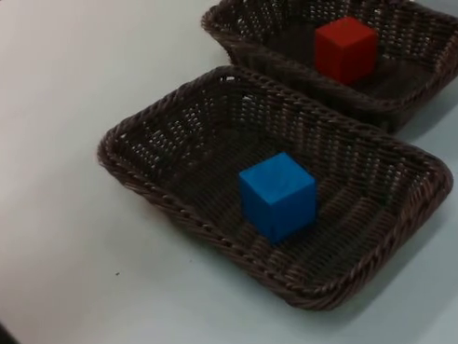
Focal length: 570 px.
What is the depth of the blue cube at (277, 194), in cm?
50.3
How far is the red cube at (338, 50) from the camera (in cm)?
64.5
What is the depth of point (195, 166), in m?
0.579
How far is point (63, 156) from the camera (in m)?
0.620
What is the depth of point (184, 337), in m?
0.459
